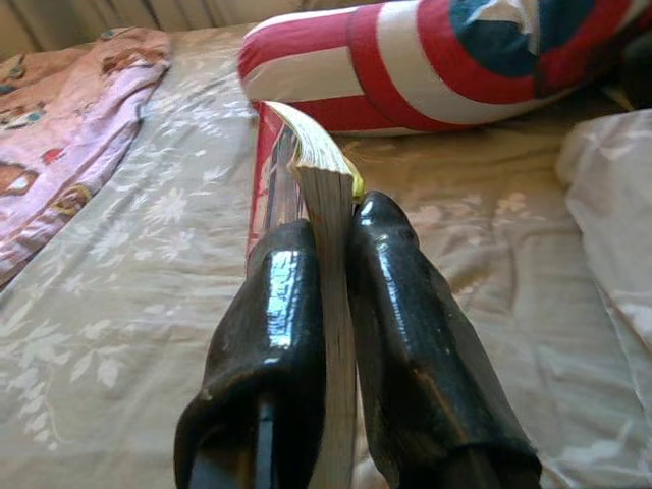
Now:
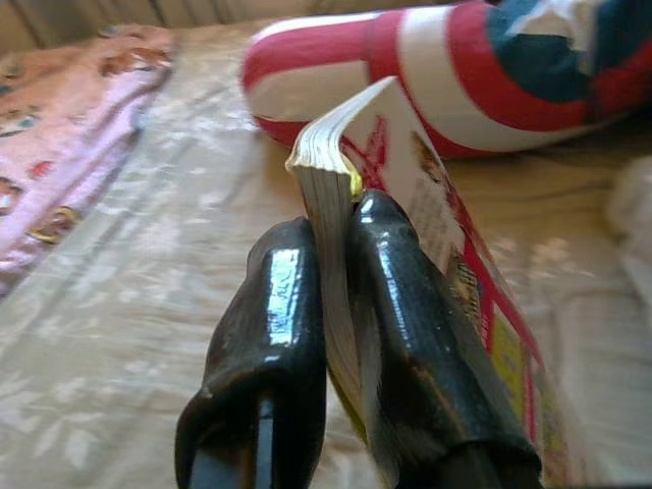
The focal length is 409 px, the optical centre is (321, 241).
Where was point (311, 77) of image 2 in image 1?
[301, 63]
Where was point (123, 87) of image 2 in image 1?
[125, 82]
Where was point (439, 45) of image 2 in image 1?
[412, 31]
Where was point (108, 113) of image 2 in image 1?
[112, 106]
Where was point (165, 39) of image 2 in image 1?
[161, 40]
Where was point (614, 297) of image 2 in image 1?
[561, 234]
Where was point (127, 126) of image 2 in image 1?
[131, 116]
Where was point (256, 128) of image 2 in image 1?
[251, 115]
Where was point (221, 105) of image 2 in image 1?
[217, 97]
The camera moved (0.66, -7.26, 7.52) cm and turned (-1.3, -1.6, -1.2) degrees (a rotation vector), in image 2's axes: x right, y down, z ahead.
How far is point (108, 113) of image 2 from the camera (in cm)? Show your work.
Match in image 1: (112, 106)
Lens distortion: small
Without the rotation = (112, 106) rotated by (1.3, 1.6, 1.2) degrees = (128, 93)
Parallax in x = 128 - 108 = 20 px
Pixels from centre = 128 - 321 = -193 px
Depth = (focal length · move right - pixels from centre · move ahead) / parallax = (409 · 0.66 - (-193) · 7.52) / 20 = (269.94 - (-1451.36)) / 20 = 1721.3 / 20 = 86.1 cm
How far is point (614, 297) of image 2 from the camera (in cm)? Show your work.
Match in image 1: (561, 234)
Lens distortion: small
Without the rotation = (561, 234) rotated by (1.3, 1.6, 1.2) degrees = (577, 230)
Parallax in y = 230 - 297 = -67 px
Pixels from centre = 230 - 241 = -11 px
Depth = (focal length · move down - pixels from centre · move ahead) / parallax = (409 · (-7.26) - (-11) · 7.52) / (-67) = (-2969.34 - (-82.72)) / (-67) = -2886.62 / (-67) = 43.1 cm
